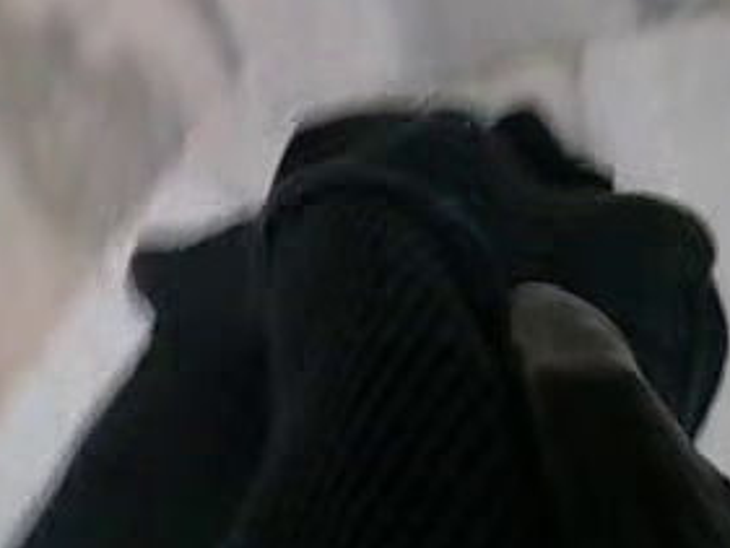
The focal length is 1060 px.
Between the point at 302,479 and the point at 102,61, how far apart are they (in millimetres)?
606

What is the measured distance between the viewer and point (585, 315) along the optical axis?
0.09m

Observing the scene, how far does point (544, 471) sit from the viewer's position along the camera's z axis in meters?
0.07

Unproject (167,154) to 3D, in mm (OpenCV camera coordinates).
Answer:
(-120, -74, 638)

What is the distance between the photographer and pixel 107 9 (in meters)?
0.63

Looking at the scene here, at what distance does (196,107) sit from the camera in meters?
0.64

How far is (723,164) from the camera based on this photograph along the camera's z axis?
613 mm

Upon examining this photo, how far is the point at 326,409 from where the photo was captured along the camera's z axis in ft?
0.23

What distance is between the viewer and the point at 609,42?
2.029 feet

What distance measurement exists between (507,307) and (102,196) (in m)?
0.58

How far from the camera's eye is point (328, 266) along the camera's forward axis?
8.1cm

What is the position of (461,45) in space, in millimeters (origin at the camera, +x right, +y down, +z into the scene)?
(57, -136, 626)

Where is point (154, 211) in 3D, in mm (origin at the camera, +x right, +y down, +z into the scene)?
(-128, -39, 640)

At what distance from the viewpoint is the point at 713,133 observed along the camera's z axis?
2.014 feet
